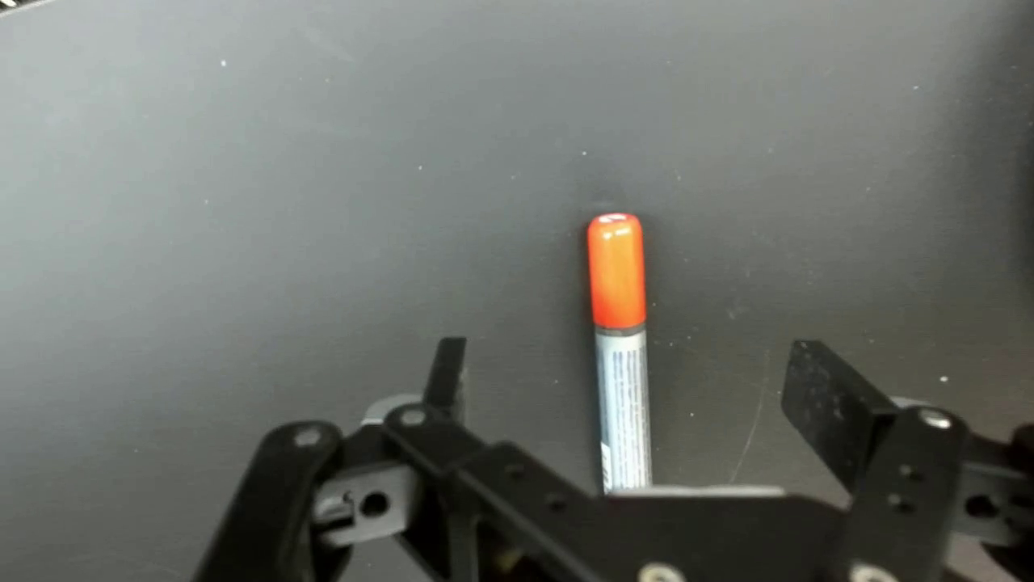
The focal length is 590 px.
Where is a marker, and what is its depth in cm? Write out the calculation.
Pixel: (615, 229)
Edges: (597, 353), (645, 351)
Size in the image = √((645 - 597)² + (353 - 351)²) = 48 px
Physical size ≈ 1.7 cm
Depth = focal length × physical size / size in the image = 590 × 1.7 / 48 = 20.9 cm
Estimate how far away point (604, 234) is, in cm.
19.6
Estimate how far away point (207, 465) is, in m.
0.232
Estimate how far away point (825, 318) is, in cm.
22.1
